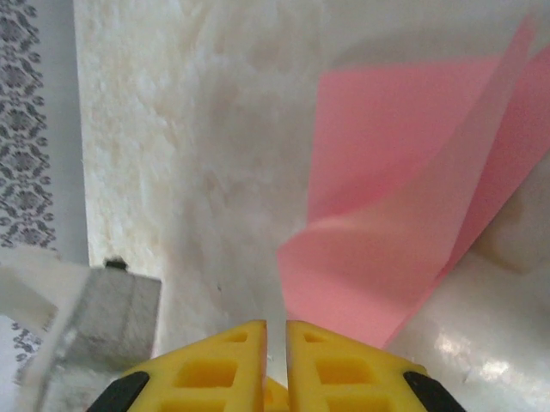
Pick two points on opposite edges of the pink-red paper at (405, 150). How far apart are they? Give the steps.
Actual span ≈ 12.5 cm
Endpoints: (285, 299), (479, 59)
Span in the image = √((479 − 285)² + (299 − 59)²) = 309 px
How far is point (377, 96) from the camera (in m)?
0.12
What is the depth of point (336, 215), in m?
0.14
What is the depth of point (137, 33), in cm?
28.4
